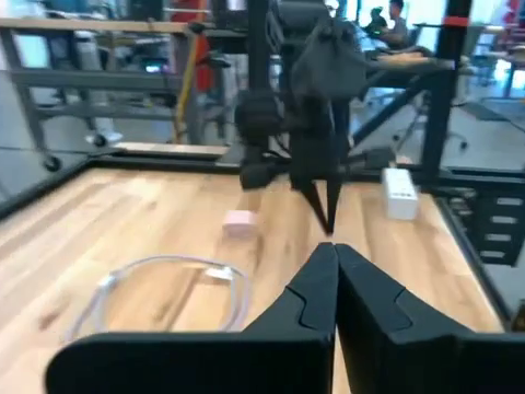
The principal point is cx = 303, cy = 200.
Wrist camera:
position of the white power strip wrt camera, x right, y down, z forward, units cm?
(16.8, -3.5, 64.3)
